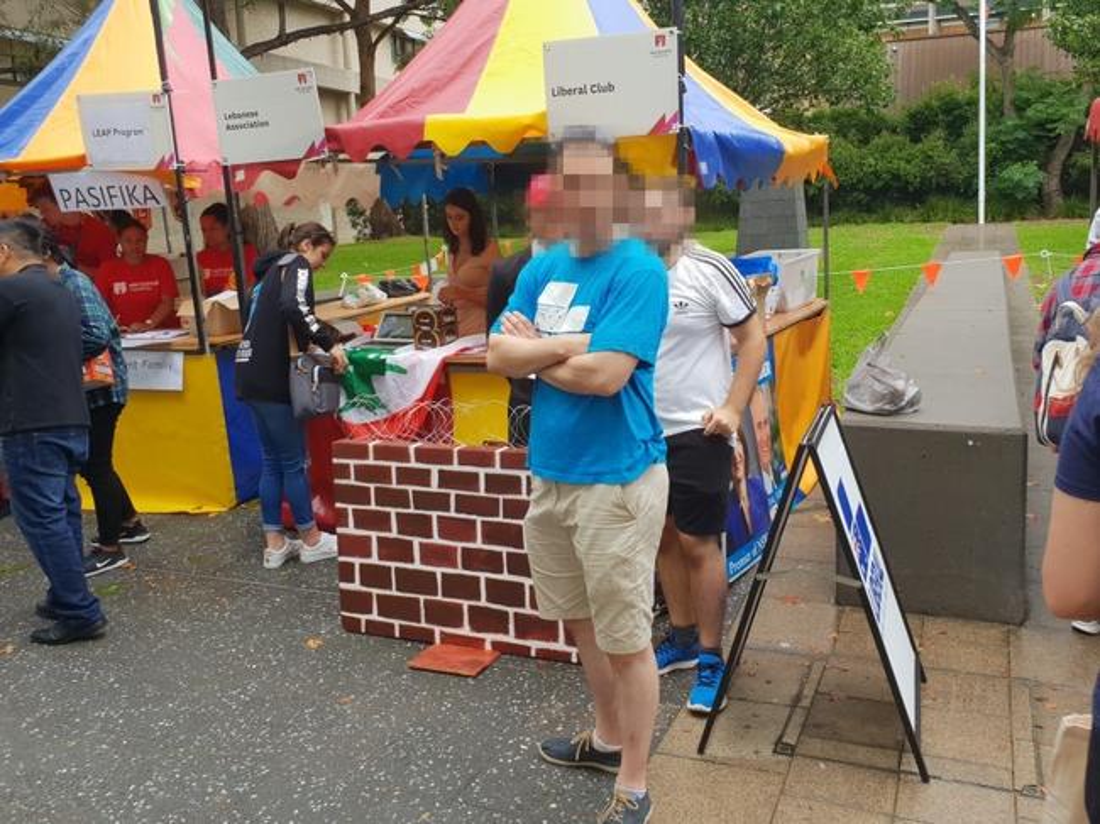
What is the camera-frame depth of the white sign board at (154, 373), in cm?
614.5
